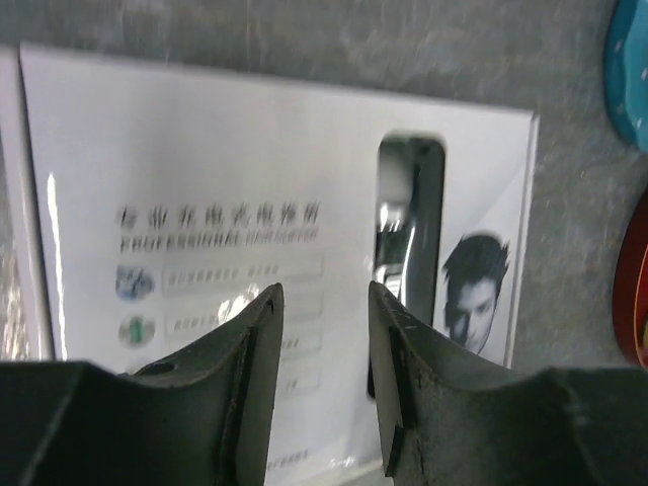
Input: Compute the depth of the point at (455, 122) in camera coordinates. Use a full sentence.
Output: The estimated depth of the point at (455, 122) from the camera is 21.6 centimeters.
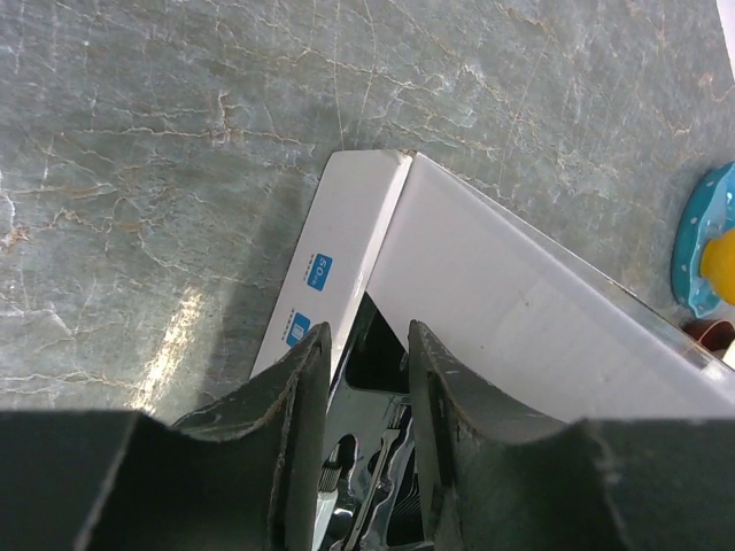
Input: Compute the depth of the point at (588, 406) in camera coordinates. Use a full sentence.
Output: The estimated depth of the point at (588, 406) from the camera is 11.5 centimeters.
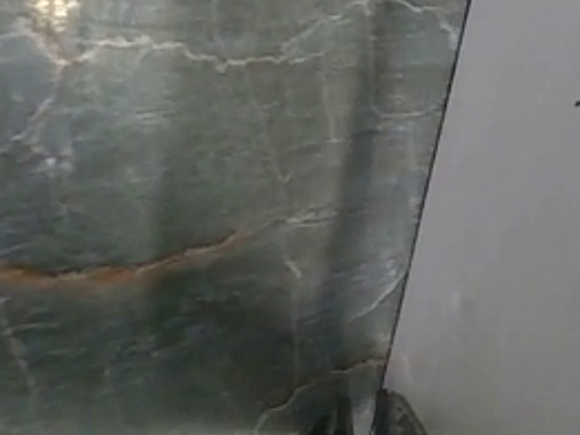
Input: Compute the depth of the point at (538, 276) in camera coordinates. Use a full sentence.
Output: The estimated depth of the point at (538, 276) from the camera is 11.9 centimeters.
